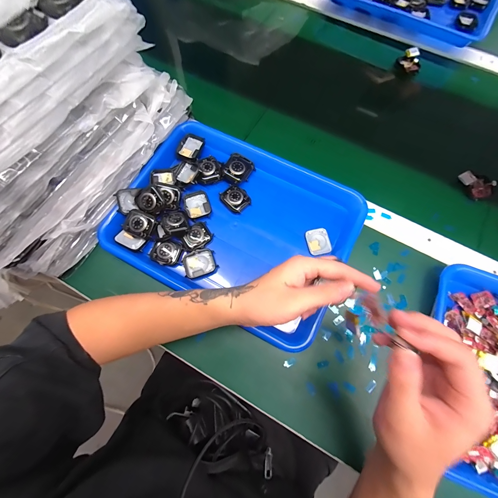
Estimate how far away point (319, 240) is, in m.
0.352
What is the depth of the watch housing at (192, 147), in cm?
39.3
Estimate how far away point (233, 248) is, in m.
0.338
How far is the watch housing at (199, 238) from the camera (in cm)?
35.3
